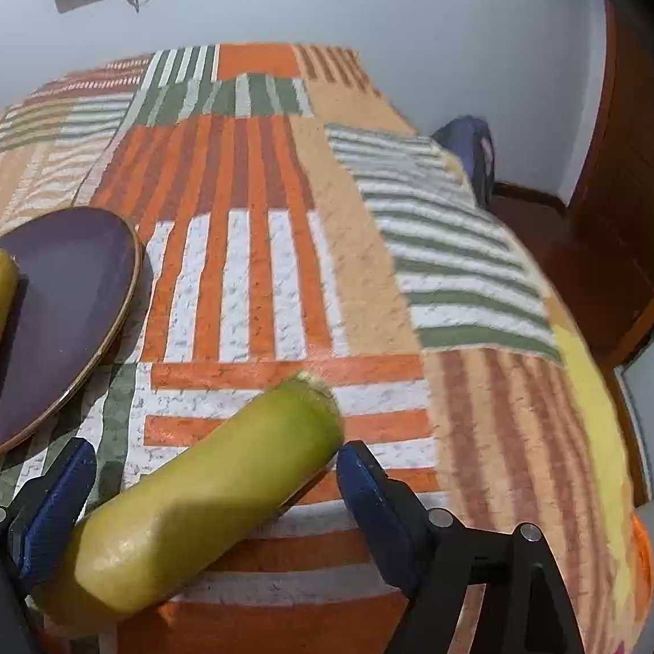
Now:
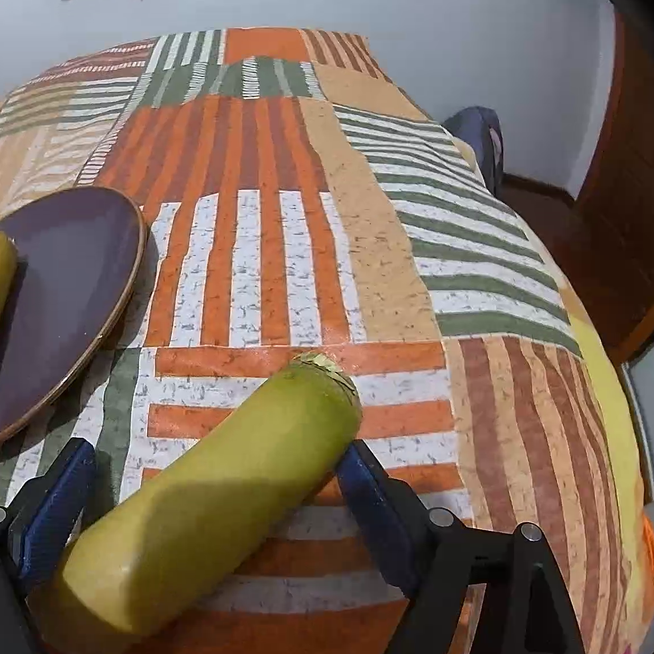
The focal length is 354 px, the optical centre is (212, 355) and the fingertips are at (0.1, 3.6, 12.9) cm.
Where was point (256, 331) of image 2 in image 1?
[244, 347]
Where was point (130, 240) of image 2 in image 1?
[127, 261]
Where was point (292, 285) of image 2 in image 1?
[279, 303]
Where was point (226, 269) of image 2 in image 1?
[217, 288]
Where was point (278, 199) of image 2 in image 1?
[267, 219]
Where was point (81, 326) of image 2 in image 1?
[81, 342]
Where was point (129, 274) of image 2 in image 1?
[126, 293]
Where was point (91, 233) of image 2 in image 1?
[89, 252]
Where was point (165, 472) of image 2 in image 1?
[160, 476]
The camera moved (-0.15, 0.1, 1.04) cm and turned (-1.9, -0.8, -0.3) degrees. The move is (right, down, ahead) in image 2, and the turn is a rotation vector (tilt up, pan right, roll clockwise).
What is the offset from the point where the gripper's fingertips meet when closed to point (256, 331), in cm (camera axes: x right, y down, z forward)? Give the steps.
Same point in image 1: (244, 347)
Lens distortion: small
Without the rotation = (244, 347) rotated by (1.9, 0.8, 0.3) degrees = (249, 335)
Shift in x = 249 − 256 = -7 px, too small to triangulate
Depth by eye ≈ 13.7 cm
Right of the camera = (x − centre x) × depth ÷ focal length = (256 − 212) × 13.7 ÷ 354 = 1.7 cm
Down from the camera = (y − centre y) × depth ÷ focal length = (331 − 355) × 13.7 ÷ 354 = -0.9 cm
From the fingertips = (right, down, depth) − fingertips = (1.7, -0.9, 13.7) − (0.1, 3.6, 12.9) = (1.6, -4.5, 0.8) cm
Between the fingers? no
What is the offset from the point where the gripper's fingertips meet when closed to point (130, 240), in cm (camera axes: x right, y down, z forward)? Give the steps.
Same point in image 1: (127, 261)
Lens distortion: small
Without the rotation = (127, 261) rotated by (1.9, 0.8, 0.3) degrees = (132, 248)
Shift in y = 248 − 240 = 8 px, too small to triangulate
Depth by eye ≈ 16.0 cm
Right of the camera ≈ -3.9 cm
Down from the camera ≈ -5.5 cm
From the fingertips = (right, down, depth) − fingertips = (-3.9, -5.5, 16.0) − (0.1, 3.6, 12.9) = (-4.0, -9.1, 3.1) cm
Between the fingers? no
